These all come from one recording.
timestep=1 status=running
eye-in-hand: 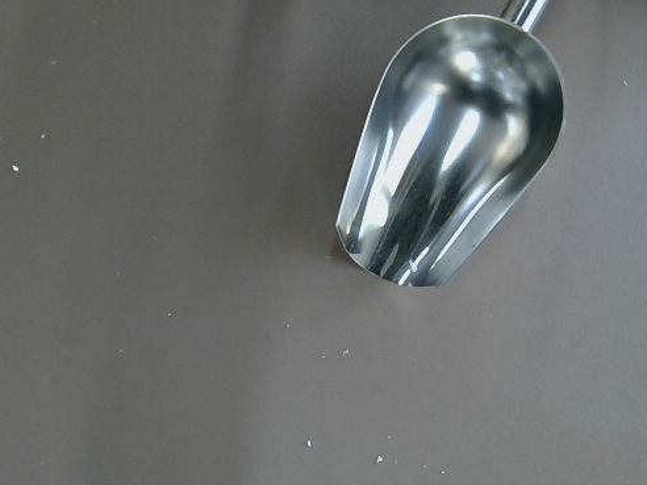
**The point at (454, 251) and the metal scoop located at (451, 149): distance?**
The straight-line distance between the point at (454, 251) and the metal scoop located at (451, 149) is 56 mm.

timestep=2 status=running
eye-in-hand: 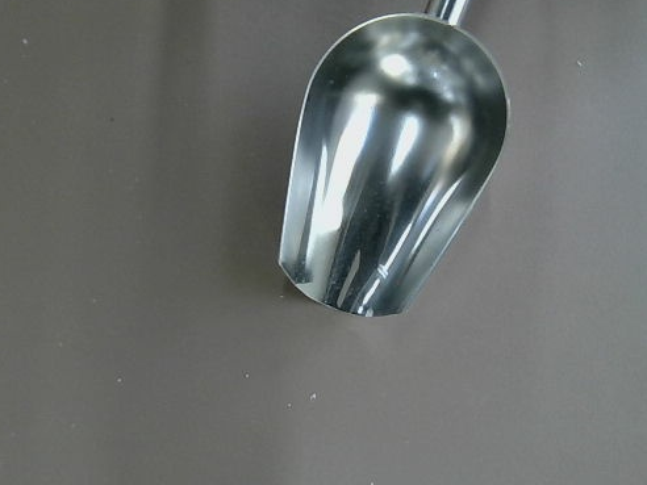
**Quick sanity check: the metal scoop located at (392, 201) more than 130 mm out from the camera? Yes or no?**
yes

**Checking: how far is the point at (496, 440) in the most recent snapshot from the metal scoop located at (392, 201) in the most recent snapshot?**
The real-world distance between the point at (496, 440) in the most recent snapshot and the metal scoop located at (392, 201) in the most recent snapshot is approximately 137 mm.

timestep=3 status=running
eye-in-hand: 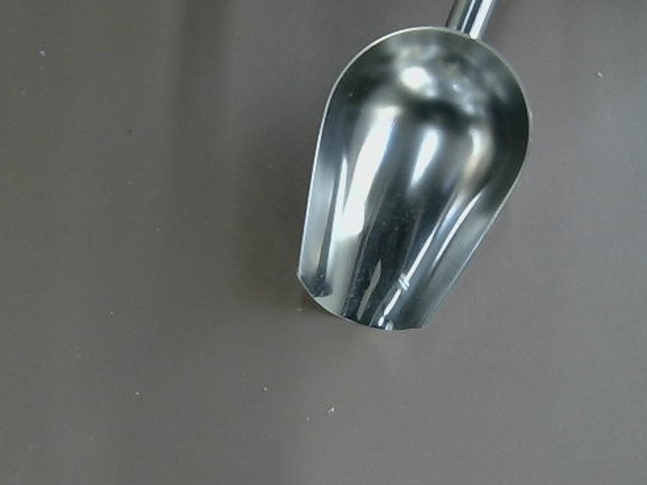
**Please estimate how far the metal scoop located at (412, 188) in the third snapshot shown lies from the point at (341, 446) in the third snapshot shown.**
In the real scene, the metal scoop located at (412, 188) in the third snapshot shown and the point at (341, 446) in the third snapshot shown are separated by 139 mm, point to point.

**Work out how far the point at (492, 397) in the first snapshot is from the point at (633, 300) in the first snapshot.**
The vector from the point at (492, 397) in the first snapshot to the point at (633, 300) in the first snapshot has a length of 102 mm.

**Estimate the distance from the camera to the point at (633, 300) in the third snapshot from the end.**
The point at (633, 300) in the third snapshot from the end appears at a camera distance of 351 mm.

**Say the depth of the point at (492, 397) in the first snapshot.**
The estimated depth of the point at (492, 397) in the first snapshot from the camera is 347 mm.

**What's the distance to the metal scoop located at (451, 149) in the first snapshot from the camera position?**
The metal scoop located at (451, 149) in the first snapshot sits 330 mm from the camera.

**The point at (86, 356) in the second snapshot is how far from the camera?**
From the lens, the point at (86, 356) in the second snapshot is about 325 mm away.

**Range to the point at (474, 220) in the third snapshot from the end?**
The distance from the camera to the point at (474, 220) in the third snapshot from the end comes out to 329 mm.

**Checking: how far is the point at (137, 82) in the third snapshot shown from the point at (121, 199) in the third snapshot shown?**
A straight line from the point at (137, 82) in the third snapshot shown to the point at (121, 199) in the third snapshot shown would be 65 mm long.

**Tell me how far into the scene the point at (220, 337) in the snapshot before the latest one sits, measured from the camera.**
The distance between the lens and the point at (220, 337) in the snapshot before the latest one is 324 mm.

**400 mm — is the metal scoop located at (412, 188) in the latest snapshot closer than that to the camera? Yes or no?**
yes

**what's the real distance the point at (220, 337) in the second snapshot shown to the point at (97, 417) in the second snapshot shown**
The point at (220, 337) in the second snapshot shown and the point at (97, 417) in the second snapshot shown are 76 mm apart.

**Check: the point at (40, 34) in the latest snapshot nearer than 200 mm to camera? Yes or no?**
no

